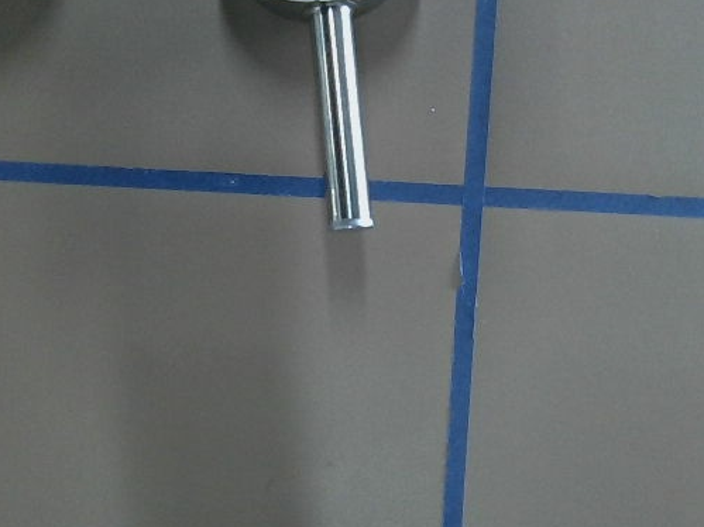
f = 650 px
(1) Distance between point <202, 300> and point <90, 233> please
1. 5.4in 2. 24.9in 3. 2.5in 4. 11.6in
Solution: 3
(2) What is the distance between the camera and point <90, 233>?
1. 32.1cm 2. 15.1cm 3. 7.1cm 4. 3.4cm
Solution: 1
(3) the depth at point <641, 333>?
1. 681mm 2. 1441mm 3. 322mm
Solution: 3
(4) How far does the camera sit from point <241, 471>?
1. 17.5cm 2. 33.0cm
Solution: 2
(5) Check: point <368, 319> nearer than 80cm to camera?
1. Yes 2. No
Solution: 1
